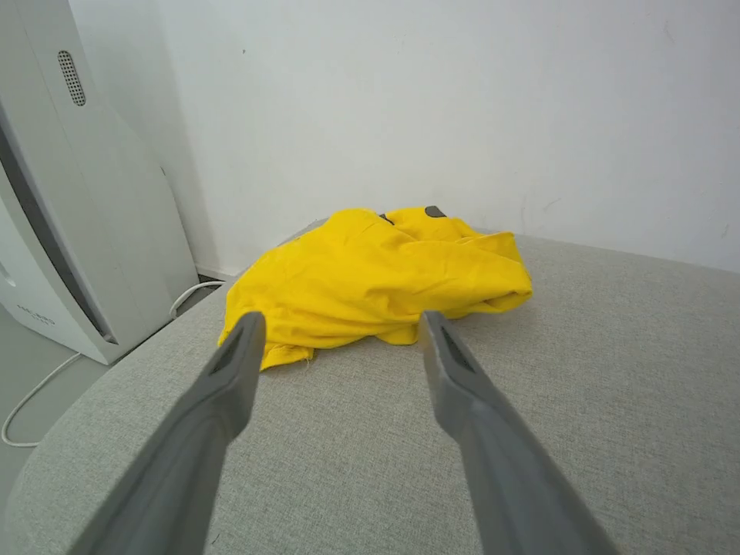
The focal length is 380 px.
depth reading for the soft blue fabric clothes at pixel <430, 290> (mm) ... not in the image
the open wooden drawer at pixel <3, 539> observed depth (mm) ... no open wooden drawer visible
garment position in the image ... <364, 278>
